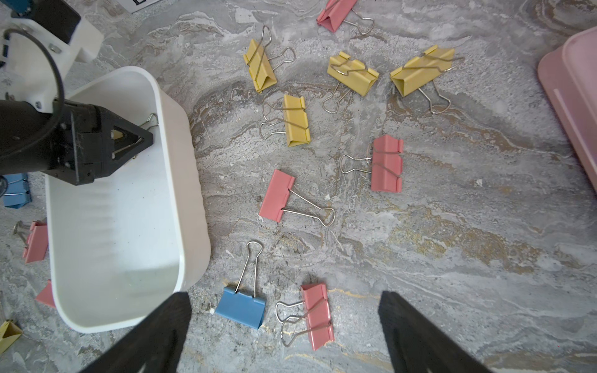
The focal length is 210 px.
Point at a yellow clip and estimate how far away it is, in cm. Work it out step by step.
Location: (349, 70)
Endpoints: (329, 58), (371, 85)
Span in pixels = sqrt((371 - 329)^2 + (85 - 58)^2) = 50 px
Physical span ≈ 5.2 cm
Distance = focal length * physical span / span in pixels = 210 * 5.2 / 50 = 21.8 cm
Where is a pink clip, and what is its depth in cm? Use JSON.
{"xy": [44, 297], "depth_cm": 28.4}
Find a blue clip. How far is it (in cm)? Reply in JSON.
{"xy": [241, 307], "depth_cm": 22.7}
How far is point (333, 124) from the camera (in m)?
0.24
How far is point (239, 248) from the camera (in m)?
0.25
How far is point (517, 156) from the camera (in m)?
0.20
